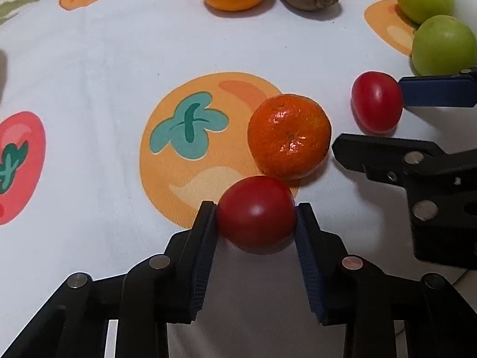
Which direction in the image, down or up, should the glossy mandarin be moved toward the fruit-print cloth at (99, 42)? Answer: up
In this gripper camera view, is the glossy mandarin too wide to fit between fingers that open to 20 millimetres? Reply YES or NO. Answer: YES
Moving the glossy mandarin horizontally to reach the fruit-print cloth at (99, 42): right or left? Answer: left
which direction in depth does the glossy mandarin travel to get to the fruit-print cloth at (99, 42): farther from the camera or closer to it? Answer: farther
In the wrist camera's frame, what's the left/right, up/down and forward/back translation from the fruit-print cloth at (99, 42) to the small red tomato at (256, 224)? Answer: right: 125 millimetres / down: 110 millimetres / back: 83 millimetres
